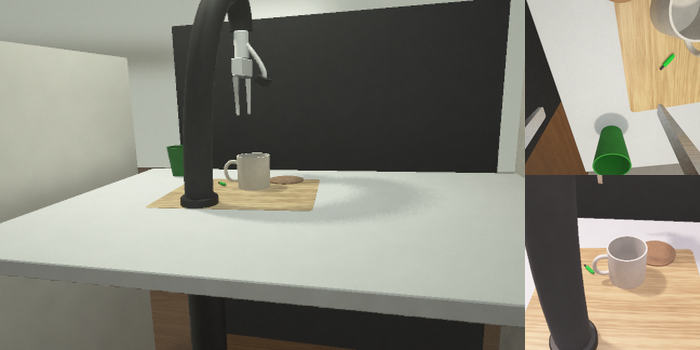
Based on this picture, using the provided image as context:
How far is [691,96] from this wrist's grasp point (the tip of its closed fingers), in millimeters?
299

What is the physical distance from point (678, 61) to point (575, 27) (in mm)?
217

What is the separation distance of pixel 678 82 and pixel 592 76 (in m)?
0.196

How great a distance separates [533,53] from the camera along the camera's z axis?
2.161 feet

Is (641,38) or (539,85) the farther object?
(539,85)

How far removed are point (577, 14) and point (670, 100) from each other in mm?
276

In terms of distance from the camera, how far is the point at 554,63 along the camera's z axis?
281 mm

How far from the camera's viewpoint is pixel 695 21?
237 millimetres

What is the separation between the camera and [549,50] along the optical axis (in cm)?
26.9

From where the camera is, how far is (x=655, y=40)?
0.263 m

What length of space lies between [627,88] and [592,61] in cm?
10.0

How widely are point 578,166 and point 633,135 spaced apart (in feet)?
5.552

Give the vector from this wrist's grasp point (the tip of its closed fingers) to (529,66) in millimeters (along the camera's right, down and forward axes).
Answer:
(-371, -115, 512)

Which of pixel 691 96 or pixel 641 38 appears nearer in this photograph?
pixel 641 38

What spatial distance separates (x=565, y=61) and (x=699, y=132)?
0.404m

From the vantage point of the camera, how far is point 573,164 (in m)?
1.719

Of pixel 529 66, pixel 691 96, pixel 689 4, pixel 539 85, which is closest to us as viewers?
pixel 689 4

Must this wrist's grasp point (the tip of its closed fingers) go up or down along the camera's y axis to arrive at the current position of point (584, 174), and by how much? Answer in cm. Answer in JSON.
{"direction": "down", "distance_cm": 115.7}

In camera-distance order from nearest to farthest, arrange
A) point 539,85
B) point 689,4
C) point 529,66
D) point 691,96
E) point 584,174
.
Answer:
point 689,4 → point 691,96 → point 529,66 → point 539,85 → point 584,174

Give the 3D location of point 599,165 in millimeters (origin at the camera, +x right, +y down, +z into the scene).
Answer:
(-31, 185, 319)

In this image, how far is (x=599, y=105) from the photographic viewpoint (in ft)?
1.093

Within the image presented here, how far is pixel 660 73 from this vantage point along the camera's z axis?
296 millimetres

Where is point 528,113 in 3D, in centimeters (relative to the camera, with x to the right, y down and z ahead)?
(-35.8, 11.0, 57.4)

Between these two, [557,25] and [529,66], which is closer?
[557,25]

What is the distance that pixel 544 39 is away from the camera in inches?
10.22

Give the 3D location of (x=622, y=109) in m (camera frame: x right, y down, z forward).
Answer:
(0.026, 0.055, 0.340)

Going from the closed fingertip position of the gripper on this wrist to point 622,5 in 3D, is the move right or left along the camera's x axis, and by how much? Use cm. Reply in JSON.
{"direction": "right", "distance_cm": 2.7}
